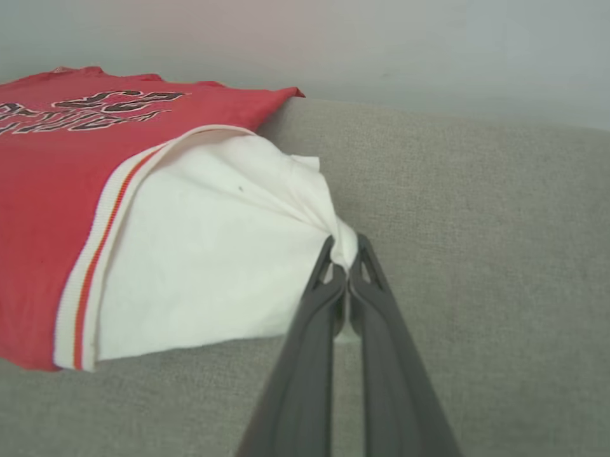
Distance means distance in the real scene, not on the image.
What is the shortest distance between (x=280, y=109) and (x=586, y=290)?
0.30m

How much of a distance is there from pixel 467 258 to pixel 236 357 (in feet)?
0.55

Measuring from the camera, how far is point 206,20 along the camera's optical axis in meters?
0.43

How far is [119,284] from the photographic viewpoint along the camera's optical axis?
0.458ft

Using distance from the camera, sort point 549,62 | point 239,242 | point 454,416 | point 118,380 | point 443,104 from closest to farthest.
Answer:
point 239,242, point 454,416, point 118,380, point 549,62, point 443,104

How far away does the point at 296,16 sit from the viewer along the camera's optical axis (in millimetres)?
398

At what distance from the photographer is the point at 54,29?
0.50 metres

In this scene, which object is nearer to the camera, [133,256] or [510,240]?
[133,256]

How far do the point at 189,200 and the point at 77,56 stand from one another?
59.4cm

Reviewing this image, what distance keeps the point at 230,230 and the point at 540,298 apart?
0.20 meters

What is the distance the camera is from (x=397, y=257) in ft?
0.70

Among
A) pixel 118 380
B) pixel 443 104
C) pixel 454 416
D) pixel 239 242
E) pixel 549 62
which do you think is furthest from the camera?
pixel 443 104

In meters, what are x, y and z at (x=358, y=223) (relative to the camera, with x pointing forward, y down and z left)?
(0.231, -0.004, -0.040)

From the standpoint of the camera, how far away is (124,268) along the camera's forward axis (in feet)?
0.45

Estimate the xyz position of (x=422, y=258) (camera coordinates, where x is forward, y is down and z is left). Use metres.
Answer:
(0.212, 0.021, -0.083)

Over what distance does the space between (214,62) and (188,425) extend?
0.49 m

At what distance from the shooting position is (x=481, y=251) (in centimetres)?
21.0

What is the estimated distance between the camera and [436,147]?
0.26 metres

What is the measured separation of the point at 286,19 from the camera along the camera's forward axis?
1.325 ft

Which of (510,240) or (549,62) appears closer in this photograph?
(510,240)

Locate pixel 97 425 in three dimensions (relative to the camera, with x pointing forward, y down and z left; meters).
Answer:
(0.190, 0.115, 0.121)

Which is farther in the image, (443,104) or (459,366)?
(443,104)

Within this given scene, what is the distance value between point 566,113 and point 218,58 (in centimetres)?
53.7
